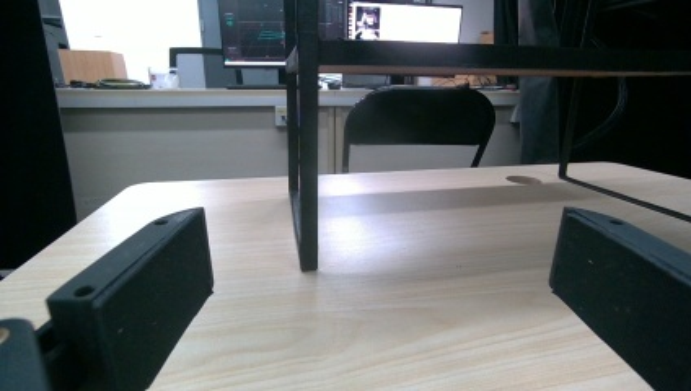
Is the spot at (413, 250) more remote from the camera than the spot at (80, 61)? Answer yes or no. no
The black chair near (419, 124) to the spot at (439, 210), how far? 51.5 cm
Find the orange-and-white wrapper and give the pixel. can't see any orange-and-white wrapper
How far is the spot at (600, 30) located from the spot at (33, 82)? 191.4 cm
